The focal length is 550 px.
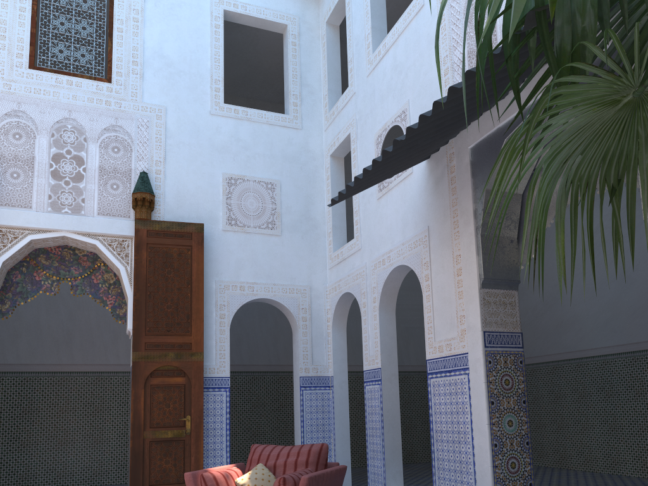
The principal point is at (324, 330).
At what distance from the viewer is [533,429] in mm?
7274

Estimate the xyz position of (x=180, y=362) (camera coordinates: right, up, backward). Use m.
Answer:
(-1.20, -0.26, -4.62)

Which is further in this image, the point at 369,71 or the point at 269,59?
the point at 269,59

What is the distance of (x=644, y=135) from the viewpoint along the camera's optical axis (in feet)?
6.23

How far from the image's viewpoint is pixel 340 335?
5.24 metres

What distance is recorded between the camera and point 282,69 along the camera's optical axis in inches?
283

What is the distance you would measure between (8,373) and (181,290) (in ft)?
9.60

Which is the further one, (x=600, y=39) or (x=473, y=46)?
(x=473, y=46)

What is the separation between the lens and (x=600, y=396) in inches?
248

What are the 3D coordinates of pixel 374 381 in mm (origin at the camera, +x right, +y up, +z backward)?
(397, -405, -4369)

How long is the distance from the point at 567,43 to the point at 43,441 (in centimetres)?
638

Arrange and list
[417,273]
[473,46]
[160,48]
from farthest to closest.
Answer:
[160,48]
[417,273]
[473,46]

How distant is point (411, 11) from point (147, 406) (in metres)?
3.61

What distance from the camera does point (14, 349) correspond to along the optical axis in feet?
20.7

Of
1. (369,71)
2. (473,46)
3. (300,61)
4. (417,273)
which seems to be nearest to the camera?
(473,46)

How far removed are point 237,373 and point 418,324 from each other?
2860 mm

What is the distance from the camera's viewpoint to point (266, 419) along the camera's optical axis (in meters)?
7.27

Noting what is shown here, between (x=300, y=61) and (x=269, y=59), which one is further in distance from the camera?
(x=269, y=59)

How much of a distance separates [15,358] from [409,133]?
5.55m

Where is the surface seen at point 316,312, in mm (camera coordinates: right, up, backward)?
(-69, 168, -5267)

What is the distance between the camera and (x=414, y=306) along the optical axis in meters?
8.36

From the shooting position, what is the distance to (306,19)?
5.69m

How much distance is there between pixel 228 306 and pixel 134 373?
100 centimetres
